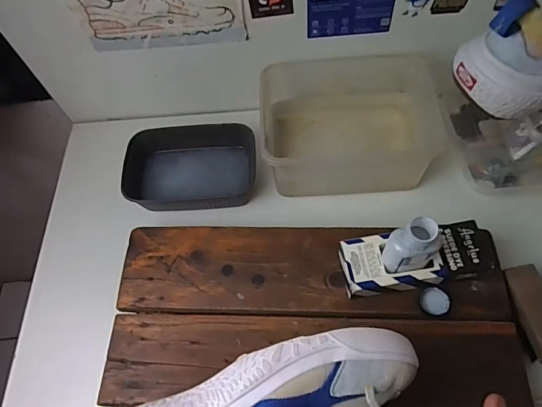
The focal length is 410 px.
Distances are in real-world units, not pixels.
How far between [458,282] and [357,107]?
0.865 feet

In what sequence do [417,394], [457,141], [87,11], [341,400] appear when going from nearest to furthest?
[341,400] → [417,394] → [87,11] → [457,141]

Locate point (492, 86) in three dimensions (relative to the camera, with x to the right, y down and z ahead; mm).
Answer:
(219, -116, 408)

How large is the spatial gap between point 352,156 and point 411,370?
0.879 ft

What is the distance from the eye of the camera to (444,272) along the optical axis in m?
0.408

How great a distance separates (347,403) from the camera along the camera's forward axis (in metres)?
0.308

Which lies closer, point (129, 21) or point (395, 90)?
point (129, 21)

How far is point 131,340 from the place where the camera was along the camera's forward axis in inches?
17.14

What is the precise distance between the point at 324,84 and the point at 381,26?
10.1 cm

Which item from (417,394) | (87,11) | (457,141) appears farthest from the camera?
(457,141)

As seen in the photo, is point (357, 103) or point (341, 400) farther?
point (357, 103)

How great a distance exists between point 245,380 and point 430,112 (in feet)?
1.178

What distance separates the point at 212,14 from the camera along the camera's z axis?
1.570 feet

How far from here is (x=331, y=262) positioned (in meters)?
0.457

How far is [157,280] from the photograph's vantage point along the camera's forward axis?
1.517 ft

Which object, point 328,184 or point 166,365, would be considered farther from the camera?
point 328,184

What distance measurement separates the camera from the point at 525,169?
1.711 ft

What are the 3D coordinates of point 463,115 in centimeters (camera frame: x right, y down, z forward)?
(26.1, -11.9, 55.9)

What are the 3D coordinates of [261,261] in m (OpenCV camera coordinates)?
(-0.011, 0.065, 0.463)

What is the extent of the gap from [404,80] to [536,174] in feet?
0.666

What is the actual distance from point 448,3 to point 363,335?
15.41 inches

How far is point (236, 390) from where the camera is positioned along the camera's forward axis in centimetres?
30.4

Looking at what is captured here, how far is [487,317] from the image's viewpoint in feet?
1.378
